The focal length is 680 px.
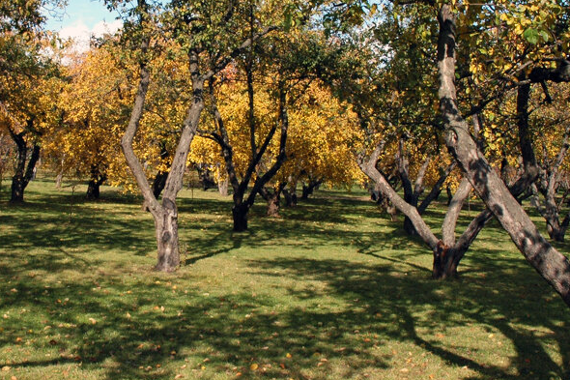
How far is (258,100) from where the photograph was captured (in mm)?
31025

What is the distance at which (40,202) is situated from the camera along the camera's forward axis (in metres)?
36.0

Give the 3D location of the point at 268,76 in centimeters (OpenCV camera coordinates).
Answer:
(-65, -426, 2559)

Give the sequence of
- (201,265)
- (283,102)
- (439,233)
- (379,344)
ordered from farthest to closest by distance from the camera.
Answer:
(439,233) → (283,102) → (201,265) → (379,344)

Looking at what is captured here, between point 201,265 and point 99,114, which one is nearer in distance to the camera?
point 201,265

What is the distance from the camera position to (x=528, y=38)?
242 inches

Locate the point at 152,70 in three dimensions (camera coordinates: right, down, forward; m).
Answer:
(-3.53, -3.18, 17.72)

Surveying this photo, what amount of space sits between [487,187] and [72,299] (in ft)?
26.1

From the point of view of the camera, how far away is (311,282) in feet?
53.1

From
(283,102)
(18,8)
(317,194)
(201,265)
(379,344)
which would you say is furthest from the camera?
(317,194)

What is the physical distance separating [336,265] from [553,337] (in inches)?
312

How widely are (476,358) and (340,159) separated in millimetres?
24332

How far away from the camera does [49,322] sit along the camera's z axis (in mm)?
10604

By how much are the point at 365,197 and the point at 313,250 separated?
43744 millimetres

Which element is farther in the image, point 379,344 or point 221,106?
point 221,106

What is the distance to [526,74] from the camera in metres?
9.33

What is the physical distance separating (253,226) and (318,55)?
10681mm

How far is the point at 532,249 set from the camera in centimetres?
755

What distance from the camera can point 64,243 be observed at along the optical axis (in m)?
20.2

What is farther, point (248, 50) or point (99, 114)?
point (99, 114)

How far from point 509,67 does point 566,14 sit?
1652 mm

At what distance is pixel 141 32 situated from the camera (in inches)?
634

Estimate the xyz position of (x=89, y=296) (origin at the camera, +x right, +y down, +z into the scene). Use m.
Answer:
(-3.71, 2.01, 12.85)
